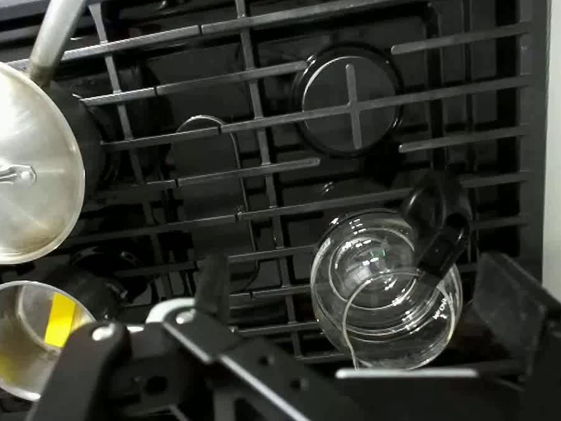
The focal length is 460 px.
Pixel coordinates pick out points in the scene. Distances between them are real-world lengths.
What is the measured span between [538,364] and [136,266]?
53.4cm

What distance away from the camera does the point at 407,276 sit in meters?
0.46

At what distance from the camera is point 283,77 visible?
510 millimetres

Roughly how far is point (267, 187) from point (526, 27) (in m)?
0.31

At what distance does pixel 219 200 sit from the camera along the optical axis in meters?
0.56

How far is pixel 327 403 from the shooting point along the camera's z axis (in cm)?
7.8

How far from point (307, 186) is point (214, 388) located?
0.45 meters

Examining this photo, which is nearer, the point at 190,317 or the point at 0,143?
the point at 190,317

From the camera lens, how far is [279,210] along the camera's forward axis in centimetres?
52.9

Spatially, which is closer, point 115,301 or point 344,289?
point 344,289

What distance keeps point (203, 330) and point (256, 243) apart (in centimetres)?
45.2

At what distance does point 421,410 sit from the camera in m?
0.09

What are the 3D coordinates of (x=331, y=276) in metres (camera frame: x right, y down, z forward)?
(0.052, 0.067, 0.465)

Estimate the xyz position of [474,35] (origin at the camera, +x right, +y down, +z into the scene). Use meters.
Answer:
(0.199, -0.180, 0.483)

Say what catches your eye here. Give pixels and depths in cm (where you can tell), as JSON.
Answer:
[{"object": "smaller open saucepan", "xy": [4, 341], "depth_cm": 55.0}, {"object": "glass carafe", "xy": [345, 284]}]

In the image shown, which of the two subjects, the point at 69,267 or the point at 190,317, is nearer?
the point at 190,317

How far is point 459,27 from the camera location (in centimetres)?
50.0

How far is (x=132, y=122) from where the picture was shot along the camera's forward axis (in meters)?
0.52
